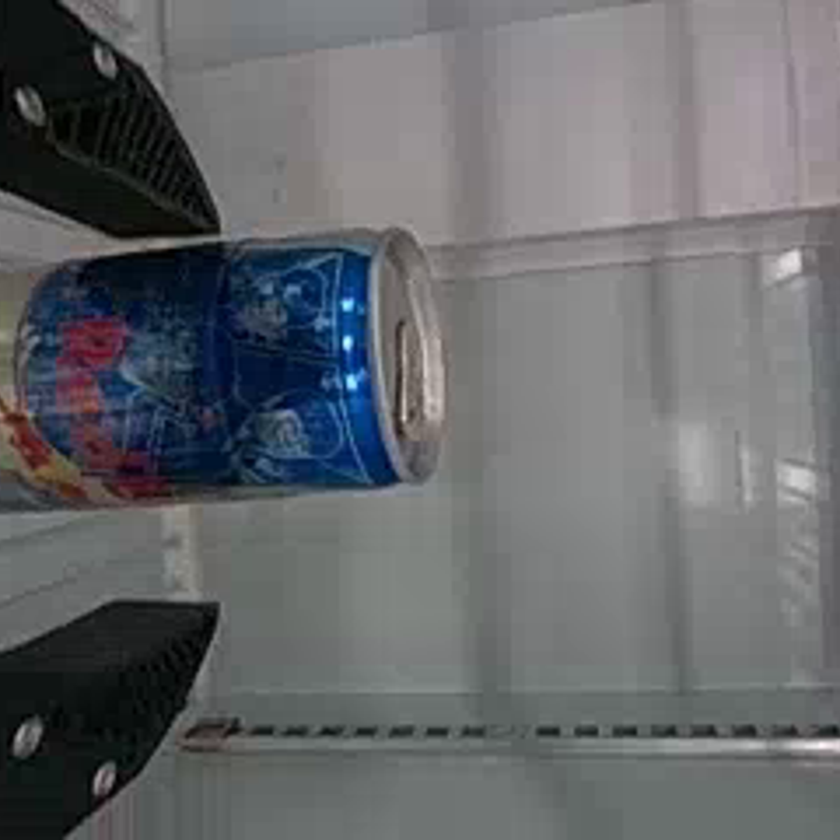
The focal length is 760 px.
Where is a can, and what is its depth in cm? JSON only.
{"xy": [215, 372], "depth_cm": 13.3}
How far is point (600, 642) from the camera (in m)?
0.306
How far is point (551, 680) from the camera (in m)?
0.309
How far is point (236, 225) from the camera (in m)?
0.309
